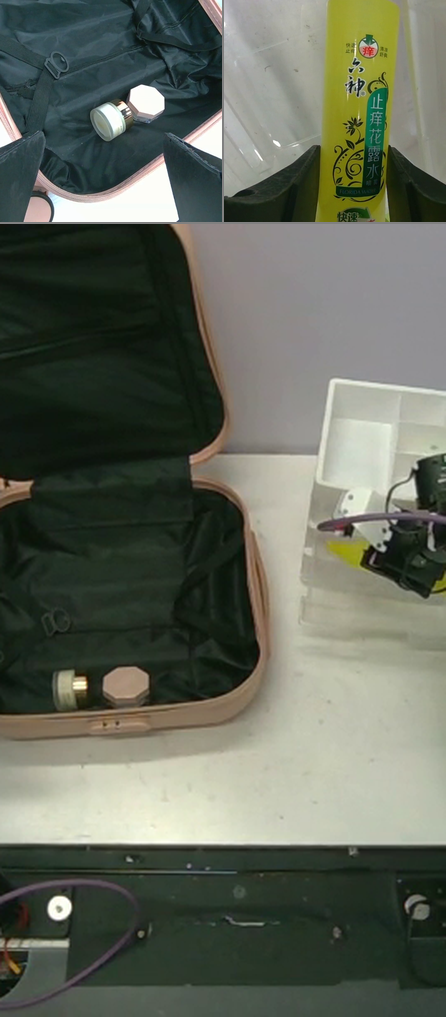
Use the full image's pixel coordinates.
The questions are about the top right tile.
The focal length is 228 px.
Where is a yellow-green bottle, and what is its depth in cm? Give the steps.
Position in the image: (359, 101)
Endpoints: (322, 120), (390, 125)
Size in pixels = √((390 - 322)² + (125 - 120)²) = 68 px
True size ≈ 3.9 cm
Distance = focal length × true size / size in pixels = 228 × 3.9 / 68 = 13.1 cm
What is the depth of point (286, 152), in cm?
28.0
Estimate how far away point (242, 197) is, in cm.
6.5
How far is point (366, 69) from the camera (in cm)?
11.9
